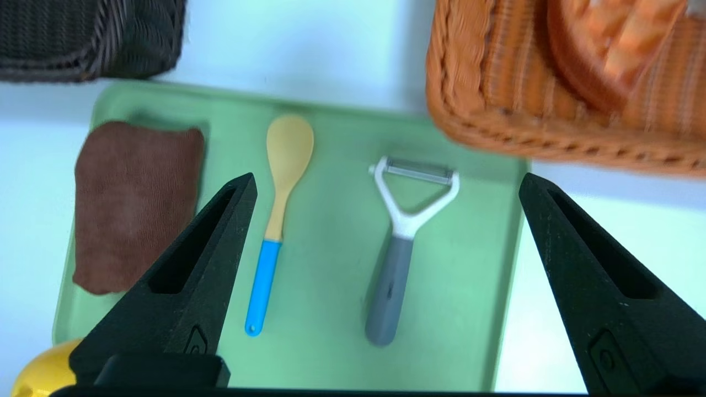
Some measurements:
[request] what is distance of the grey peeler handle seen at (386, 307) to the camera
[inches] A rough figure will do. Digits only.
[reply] 11
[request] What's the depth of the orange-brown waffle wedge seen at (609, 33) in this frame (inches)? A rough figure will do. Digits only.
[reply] 9
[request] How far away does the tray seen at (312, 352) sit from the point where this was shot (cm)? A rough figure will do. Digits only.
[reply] 29
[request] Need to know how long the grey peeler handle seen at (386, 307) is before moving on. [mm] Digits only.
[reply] 83
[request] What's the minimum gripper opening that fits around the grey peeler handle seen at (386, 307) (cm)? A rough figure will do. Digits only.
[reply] 2
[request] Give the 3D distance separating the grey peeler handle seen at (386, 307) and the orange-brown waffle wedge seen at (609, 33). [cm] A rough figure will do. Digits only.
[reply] 24
